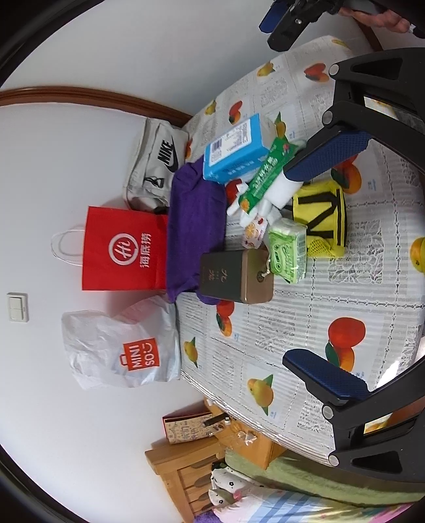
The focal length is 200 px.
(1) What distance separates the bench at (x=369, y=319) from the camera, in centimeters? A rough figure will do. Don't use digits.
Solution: Nineteen centimetres.
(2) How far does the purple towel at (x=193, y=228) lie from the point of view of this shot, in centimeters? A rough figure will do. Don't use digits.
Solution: Fifty centimetres.
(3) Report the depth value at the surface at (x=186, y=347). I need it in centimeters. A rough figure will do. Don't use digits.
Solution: Fifty centimetres.
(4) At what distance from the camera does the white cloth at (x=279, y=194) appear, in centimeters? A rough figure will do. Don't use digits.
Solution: Twenty-three centimetres.
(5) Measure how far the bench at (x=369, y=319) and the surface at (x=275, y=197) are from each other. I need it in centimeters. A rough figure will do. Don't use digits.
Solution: Twenty centimetres.
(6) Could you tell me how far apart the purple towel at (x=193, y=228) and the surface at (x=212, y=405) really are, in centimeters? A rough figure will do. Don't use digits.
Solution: Seventy-two centimetres.
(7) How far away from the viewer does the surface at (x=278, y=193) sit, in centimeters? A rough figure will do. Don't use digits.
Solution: Twenty-four centimetres.
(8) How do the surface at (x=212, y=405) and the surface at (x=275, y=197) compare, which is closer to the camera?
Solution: The surface at (x=275, y=197).
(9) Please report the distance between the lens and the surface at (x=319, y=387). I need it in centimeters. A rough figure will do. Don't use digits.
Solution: Seven centimetres.
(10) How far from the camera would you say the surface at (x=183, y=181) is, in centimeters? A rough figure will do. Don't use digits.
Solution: Fifty-three centimetres.
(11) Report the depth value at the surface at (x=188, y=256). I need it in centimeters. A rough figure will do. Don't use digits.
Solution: Fifty-one centimetres.
